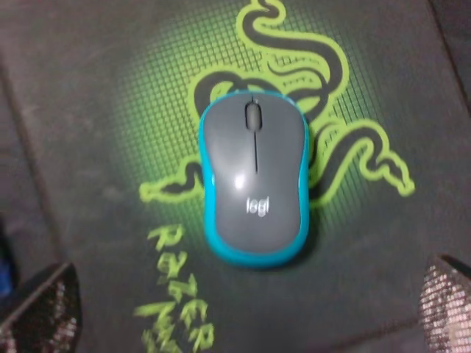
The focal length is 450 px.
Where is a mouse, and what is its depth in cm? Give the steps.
Position in the image: (252, 132)
Endpoints: (253, 92), (254, 267)
Apparent span = √((254 − 253)² + (267 − 92)²) = 175 px
True span ≈ 9.3 cm
Depth = focal length × true span / apparent span = 450 × 9.3 / 175 = 23.9 cm
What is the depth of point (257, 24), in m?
0.260
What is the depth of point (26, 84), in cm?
25.6
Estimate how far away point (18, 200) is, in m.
0.254
